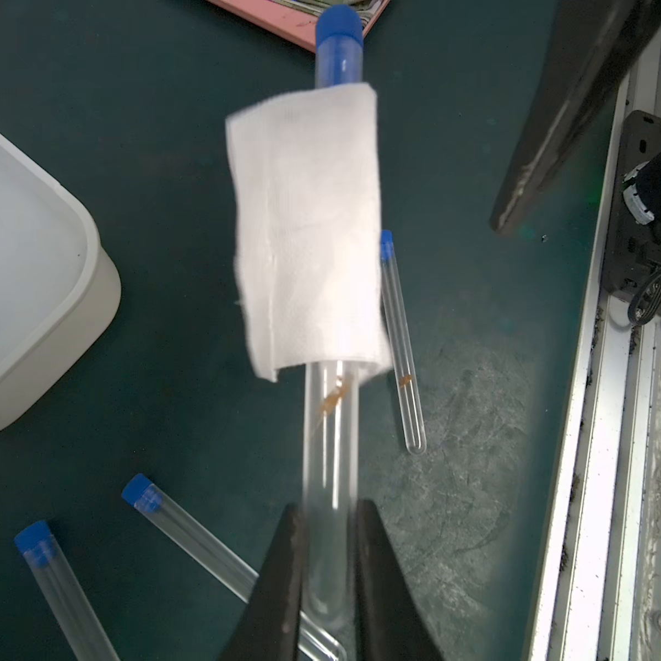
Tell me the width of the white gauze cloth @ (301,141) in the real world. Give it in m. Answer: Around 0.037 metres
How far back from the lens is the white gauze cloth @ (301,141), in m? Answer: Around 0.094 metres
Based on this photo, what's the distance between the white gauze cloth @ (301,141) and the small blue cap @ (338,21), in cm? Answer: Around 3.9 centimetres
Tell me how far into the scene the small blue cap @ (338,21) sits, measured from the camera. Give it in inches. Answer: Around 4.1 inches
